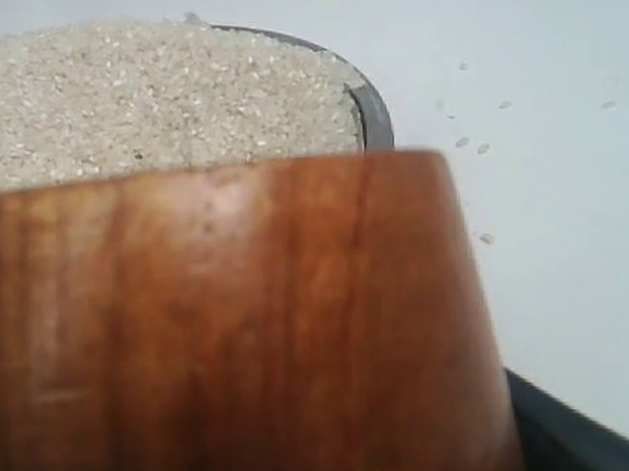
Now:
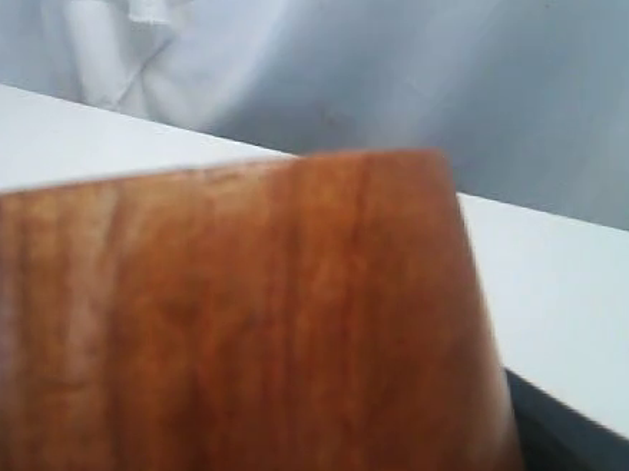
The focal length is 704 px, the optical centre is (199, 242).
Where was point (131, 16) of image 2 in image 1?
out of view
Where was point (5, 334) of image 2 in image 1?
moved
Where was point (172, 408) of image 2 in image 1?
moved
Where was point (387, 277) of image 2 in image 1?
moved
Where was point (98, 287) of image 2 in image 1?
moved
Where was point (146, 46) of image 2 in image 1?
out of view
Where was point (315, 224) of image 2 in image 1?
moved
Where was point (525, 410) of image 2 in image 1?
on the gripper
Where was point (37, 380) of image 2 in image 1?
moved
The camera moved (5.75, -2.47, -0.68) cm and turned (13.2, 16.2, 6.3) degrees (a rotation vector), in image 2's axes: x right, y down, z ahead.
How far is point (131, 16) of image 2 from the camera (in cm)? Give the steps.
Match in image 1: out of view, so can't triangulate
Depth by eye ≈ 83.3 cm
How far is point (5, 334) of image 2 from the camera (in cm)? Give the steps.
Match in image 1: it moved, so can't triangulate
Depth by eye ≈ 7.2 cm
